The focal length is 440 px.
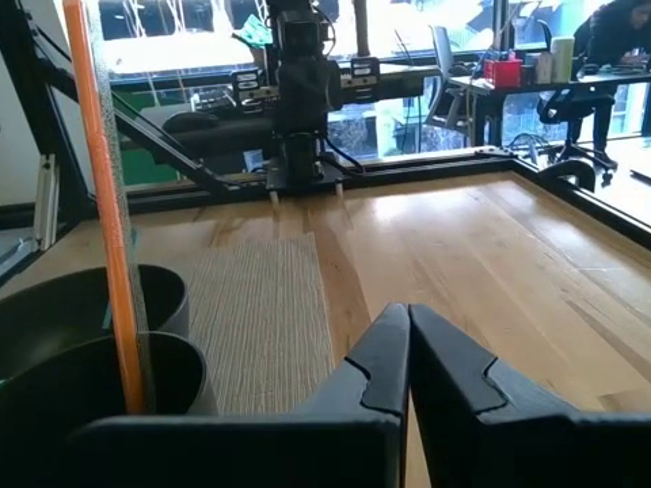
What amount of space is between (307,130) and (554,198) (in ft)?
1.294

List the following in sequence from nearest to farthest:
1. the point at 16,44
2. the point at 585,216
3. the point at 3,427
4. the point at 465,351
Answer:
the point at 465,351, the point at 3,427, the point at 585,216, the point at 16,44

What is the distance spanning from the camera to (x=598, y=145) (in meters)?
3.449

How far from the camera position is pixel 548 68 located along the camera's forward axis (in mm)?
2227

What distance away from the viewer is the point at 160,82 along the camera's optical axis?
11.126 ft

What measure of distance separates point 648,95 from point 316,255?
4.526 m

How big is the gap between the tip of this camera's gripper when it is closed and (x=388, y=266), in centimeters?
38.4

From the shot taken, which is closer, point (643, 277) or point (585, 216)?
point (643, 277)

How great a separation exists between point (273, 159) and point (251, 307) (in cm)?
44.5

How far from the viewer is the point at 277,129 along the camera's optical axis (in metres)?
0.708

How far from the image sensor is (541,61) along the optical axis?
2.216m

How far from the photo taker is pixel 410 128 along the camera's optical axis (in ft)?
11.301

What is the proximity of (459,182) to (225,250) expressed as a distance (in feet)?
1.311

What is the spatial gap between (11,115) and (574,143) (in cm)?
431.3

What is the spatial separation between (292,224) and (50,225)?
0.349 meters

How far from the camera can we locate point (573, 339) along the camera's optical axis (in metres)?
0.335

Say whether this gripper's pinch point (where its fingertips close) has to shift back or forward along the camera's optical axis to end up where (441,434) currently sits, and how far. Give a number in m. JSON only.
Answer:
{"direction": "back", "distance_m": 0.035}

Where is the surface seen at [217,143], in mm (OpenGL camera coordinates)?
(-248, 236, -1052)

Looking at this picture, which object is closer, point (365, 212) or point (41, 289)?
point (41, 289)

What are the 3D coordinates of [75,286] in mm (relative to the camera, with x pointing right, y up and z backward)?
(-200, -34, -373)

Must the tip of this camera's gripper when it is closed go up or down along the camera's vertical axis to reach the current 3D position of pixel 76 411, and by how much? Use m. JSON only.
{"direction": "down", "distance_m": 0.047}

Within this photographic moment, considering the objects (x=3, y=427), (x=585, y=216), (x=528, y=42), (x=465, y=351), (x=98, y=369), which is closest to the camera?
(x=465, y=351)

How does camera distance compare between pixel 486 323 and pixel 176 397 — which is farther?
pixel 486 323

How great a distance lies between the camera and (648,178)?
3.099 m

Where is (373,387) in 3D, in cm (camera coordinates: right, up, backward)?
(0.7, -2.1, -6.4)

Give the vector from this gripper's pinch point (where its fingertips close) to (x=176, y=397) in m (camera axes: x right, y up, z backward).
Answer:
(-0.080, -0.042, -0.072)

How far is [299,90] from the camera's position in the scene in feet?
1.775
